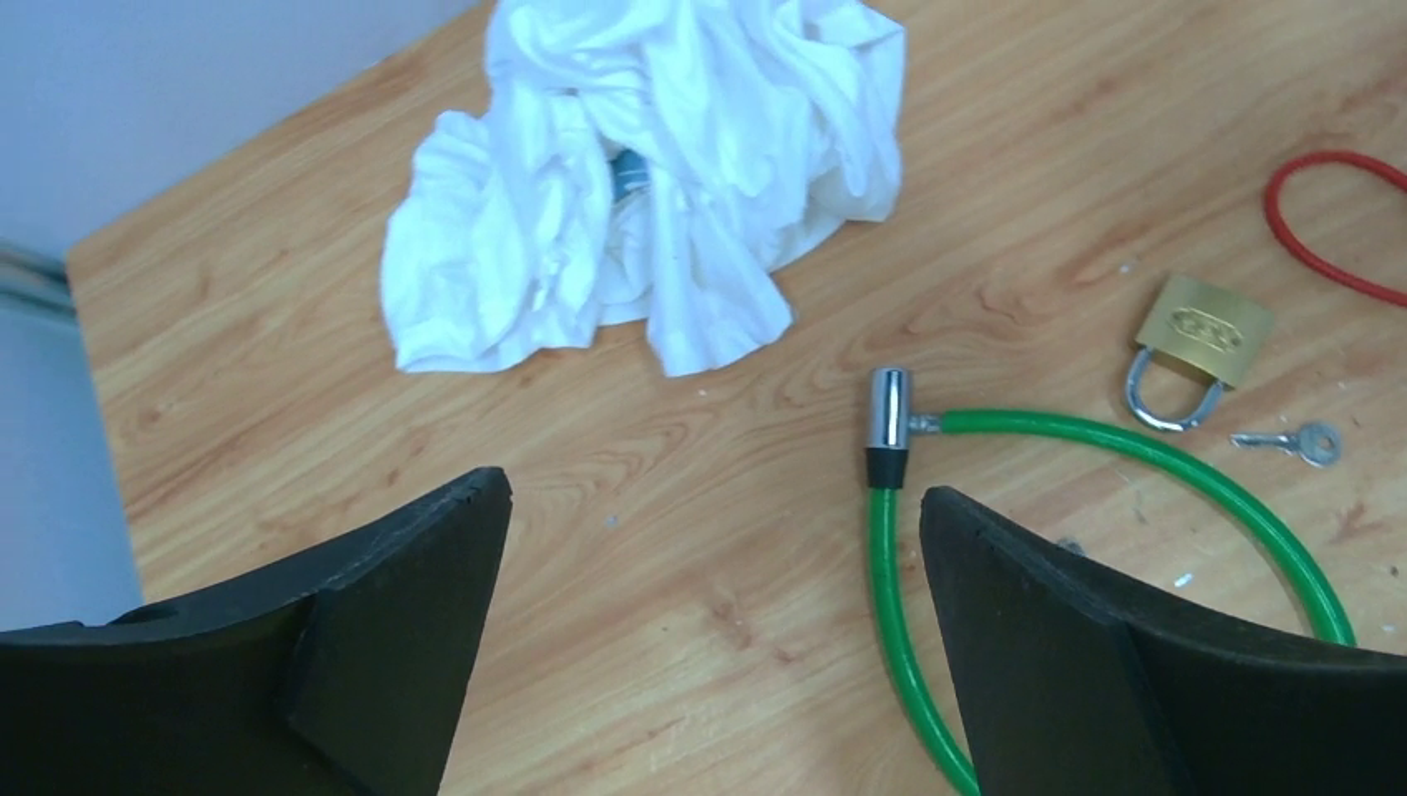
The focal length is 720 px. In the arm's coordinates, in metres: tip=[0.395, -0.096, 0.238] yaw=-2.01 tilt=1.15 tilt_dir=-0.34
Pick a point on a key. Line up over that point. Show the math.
Key: at (1316, 443)
Spot straight below the gripper: (814, 556)
Gap right in the image ~ 0.228 m
Gap up in the image ~ 0.052 m
Image right, in the arm's axes = (cos(yaw), sin(yaw)) = (cos(-2.01), sin(-2.01)) = (-0.425, -0.905)
Image up, in the arm's axes = (-sin(yaw), cos(yaw)) = (0.905, -0.425)
Move = gap right * image right + gap up * image up = 0.228 * (-0.425, -0.905) + 0.052 * (0.905, -0.425) = (-0.050, -0.228) m
New position = tip + move = (0.395, -0.096) + (-0.050, -0.228) = (0.345, -0.324) m
Distance to move = sqrt((-0.050)**2 + (-0.228)**2) = 0.233 m
Lined up to begin with (within 0.02 m)? 0.233 >= 0.02, so no
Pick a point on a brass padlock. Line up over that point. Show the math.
Brass padlock: at (1203, 327)
Spot straight below the gripper: (814, 556)
Gap right in the image ~ 0.181 m
Gap up in the image ~ 0.103 m
Image right, in the arm's axes = (cos(yaw), sin(yaw)) = (cos(-2.01), sin(-2.01)) = (-0.425, -0.905)
Image up, in the arm's axes = (-sin(yaw), cos(yaw)) = (0.905, -0.425)
Move = gap right * image right + gap up * image up = 0.181 * (-0.425, -0.905) + 0.103 * (0.905, -0.425) = (0.016, -0.208) m
New position = tip + move = (0.395, -0.096) + (0.016, -0.208) = (0.411, -0.304) m
Distance to move = sqrt(0.016**2 + (-0.208)**2) = 0.209 m
Lined up to begin with (within 0.02 m)? 0.209 >= 0.02, so no
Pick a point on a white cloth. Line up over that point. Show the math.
White cloth: at (740, 90)
Spot straight below the gripper: (814, 556)
Gap right in the image ~ -0.020 m
Gap up in the image ~ 0.200 m
Image right, in the arm's axes = (cos(yaw), sin(yaw)) = (cos(-2.01), sin(-2.01)) = (-0.425, -0.905)
Image up, in the arm's axes = (-sin(yaw), cos(yaw)) = (0.905, -0.425)
Move = gap right * image right + gap up * image up = -0.020 * (-0.425, -0.905) + 0.200 * (0.905, -0.425) = (0.190, -0.067) m
New position = tip + move = (0.395, -0.096) + (0.190, -0.067) = (0.585, -0.163) m
Distance to move = sqrt(0.190**2 + (-0.067)**2) = 0.201 m
Lined up to begin with (within 0.02 m)? 0.201 >= 0.02, so no
